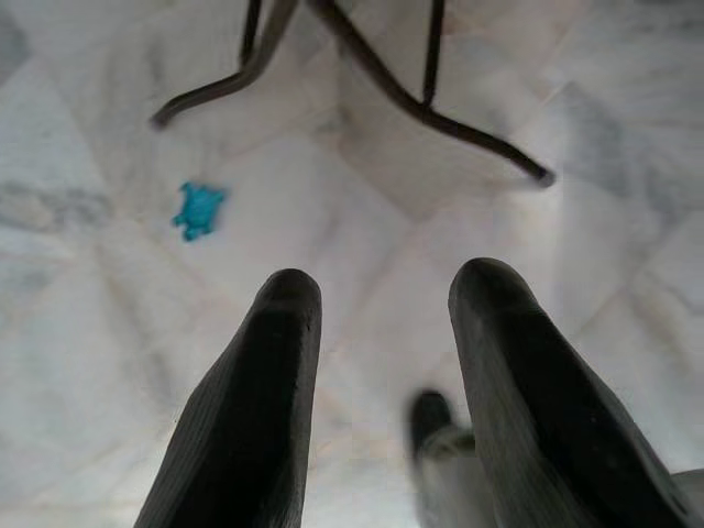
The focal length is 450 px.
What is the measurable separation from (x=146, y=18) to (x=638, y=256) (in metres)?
0.950

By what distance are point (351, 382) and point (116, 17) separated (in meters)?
0.801

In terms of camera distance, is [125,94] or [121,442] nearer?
[121,442]

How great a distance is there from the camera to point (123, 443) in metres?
0.675

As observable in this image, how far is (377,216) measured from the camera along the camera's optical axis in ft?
2.296

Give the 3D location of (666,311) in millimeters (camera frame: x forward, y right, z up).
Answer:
(655, 460, -70)

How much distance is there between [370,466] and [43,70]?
2.978 ft

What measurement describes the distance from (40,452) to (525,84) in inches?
39.19

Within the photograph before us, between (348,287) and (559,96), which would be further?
(559,96)

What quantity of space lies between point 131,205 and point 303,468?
0.759 meters

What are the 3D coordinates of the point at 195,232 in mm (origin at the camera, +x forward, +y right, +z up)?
(708, -252, 50)

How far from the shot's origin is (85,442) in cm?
67.9

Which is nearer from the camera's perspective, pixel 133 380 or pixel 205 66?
pixel 133 380

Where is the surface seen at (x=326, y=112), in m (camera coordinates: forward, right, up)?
(0.730, -0.046, 0.247)

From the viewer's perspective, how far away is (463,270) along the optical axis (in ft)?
0.343

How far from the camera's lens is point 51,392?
69.3 cm

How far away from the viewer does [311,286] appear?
0.100 meters

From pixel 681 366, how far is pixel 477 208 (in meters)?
0.369

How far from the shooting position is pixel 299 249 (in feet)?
2.291

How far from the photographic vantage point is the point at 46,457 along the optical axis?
68.0 cm

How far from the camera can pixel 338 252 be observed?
695 millimetres
